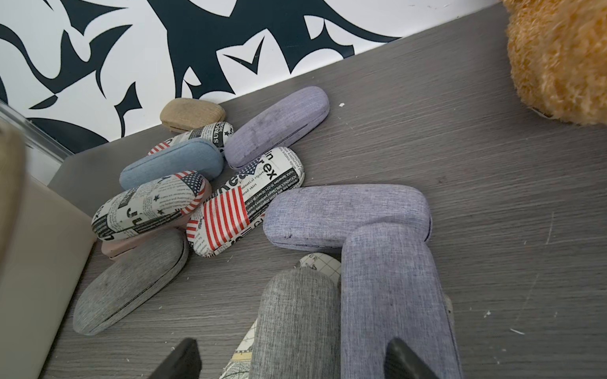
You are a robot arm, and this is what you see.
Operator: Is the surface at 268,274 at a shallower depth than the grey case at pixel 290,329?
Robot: No.
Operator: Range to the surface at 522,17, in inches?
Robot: 9 in.
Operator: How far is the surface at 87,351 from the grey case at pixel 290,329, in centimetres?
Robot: 31 cm.
